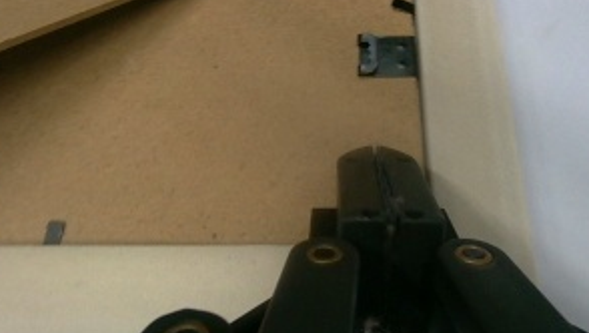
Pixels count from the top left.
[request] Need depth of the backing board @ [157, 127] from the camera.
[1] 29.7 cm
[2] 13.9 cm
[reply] [2] 13.9 cm
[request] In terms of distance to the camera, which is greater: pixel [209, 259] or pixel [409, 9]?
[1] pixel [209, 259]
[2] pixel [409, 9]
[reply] [2] pixel [409, 9]
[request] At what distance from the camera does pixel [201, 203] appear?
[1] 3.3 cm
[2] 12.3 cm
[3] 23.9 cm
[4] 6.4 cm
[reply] [2] 12.3 cm
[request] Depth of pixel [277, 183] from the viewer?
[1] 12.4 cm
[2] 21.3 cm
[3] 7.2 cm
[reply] [1] 12.4 cm
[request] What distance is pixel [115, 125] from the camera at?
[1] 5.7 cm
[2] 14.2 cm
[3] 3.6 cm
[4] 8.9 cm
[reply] [2] 14.2 cm
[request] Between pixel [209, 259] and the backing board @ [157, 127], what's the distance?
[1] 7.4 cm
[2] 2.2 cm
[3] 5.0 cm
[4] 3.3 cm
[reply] [3] 5.0 cm
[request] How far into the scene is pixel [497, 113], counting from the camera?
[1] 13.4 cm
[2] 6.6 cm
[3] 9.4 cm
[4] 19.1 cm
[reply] [1] 13.4 cm
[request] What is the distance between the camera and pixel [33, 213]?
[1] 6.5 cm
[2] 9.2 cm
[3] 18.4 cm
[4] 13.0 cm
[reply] [4] 13.0 cm
